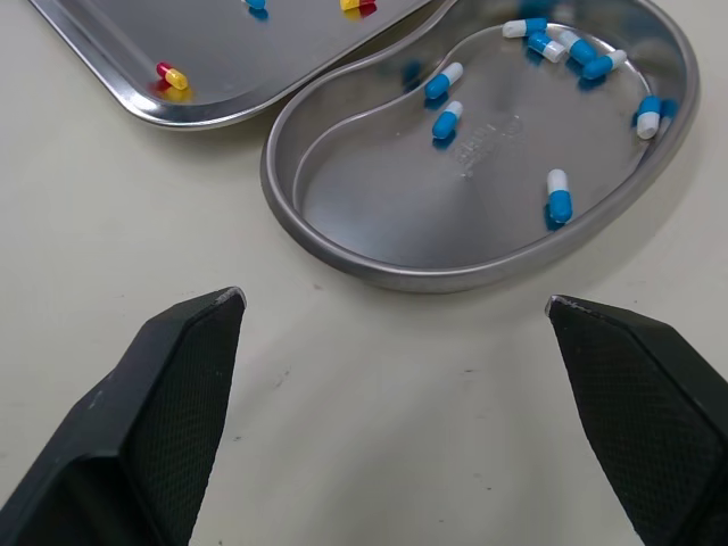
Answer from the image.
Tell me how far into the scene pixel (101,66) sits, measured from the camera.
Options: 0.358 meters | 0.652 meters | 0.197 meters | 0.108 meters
0.197 meters
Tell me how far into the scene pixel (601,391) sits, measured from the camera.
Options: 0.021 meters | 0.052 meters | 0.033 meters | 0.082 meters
0.082 meters
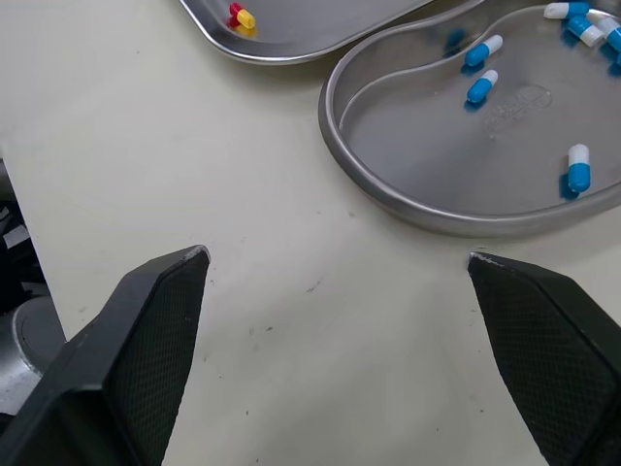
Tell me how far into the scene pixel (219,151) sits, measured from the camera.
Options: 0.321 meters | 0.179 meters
0.179 meters
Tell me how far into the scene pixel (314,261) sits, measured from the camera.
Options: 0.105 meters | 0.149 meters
0.149 meters
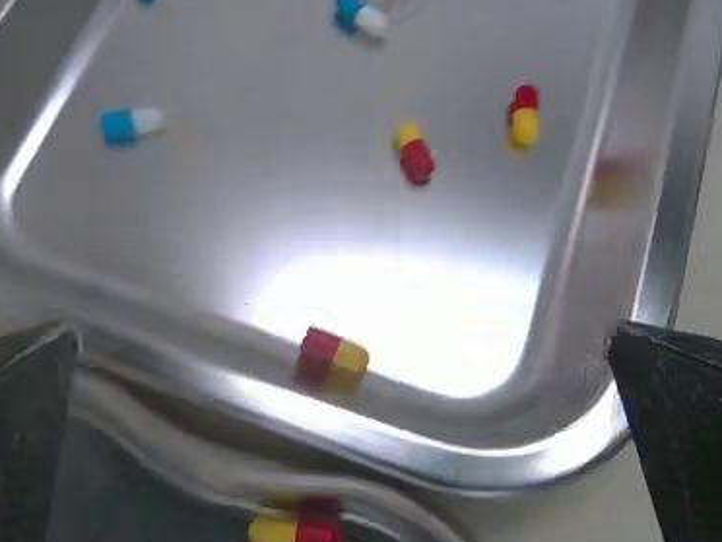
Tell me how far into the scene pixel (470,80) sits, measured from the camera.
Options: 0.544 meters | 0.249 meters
0.249 meters
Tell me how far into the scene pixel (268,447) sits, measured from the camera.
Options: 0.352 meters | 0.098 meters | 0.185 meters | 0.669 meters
0.185 meters
